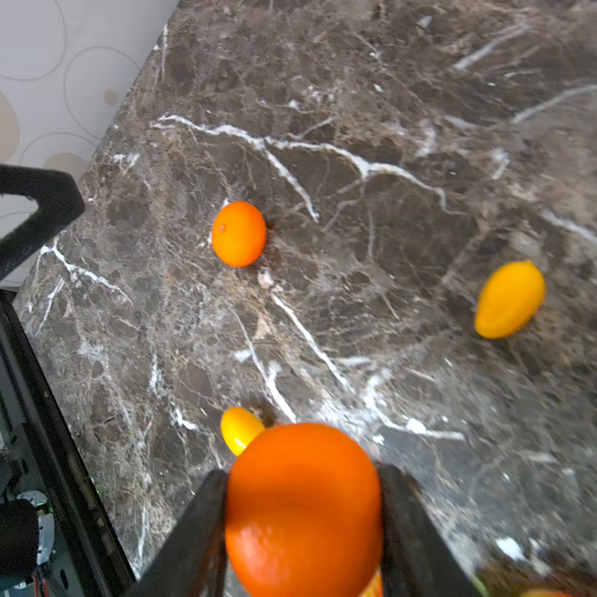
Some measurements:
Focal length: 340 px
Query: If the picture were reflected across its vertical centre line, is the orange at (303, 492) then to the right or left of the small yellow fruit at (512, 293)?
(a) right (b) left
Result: a
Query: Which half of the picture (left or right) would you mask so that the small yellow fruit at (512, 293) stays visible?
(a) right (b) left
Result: b
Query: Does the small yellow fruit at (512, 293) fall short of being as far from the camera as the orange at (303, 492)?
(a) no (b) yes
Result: a
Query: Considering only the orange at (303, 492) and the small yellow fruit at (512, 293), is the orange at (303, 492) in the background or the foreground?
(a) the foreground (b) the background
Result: a
